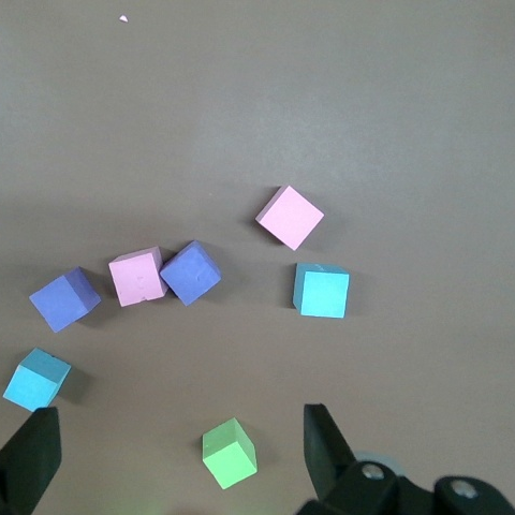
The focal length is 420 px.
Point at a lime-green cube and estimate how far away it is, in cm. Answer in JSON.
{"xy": [230, 453], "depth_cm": 60.0}
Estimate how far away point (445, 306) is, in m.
0.61
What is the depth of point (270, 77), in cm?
55.3
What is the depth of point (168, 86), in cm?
55.8
